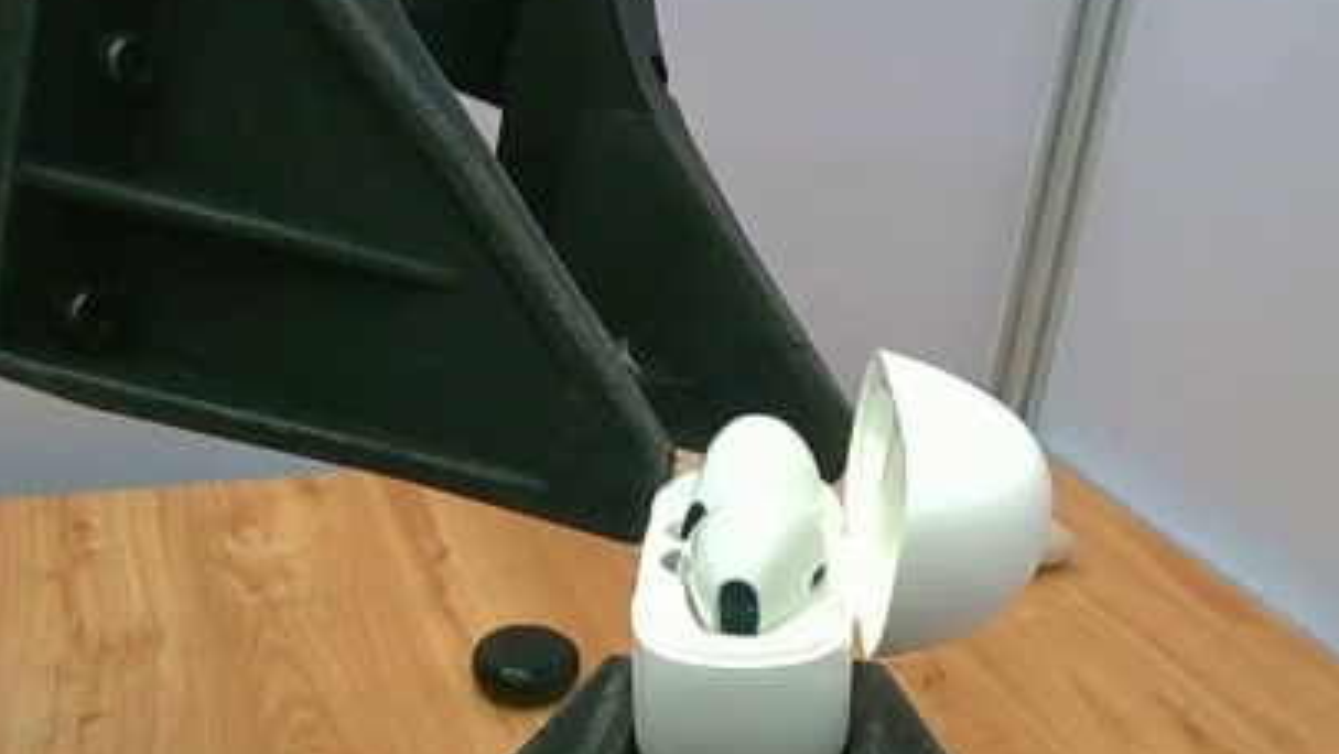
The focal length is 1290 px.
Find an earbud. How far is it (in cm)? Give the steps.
Position in the image: (758, 550)
Endpoints: (686, 560), (824, 560)
Size in the image = 824 − 686 = 138 px
Physical size ≈ 1.3 cm
Distance from the camera = focal length × physical size / size in the image = 1290 × 1.3 / 138 = 12.2 cm
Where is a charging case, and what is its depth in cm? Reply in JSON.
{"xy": [933, 530], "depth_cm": 12.0}
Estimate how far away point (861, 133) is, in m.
0.850
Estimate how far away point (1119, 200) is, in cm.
88.7
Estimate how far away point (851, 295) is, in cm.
90.4
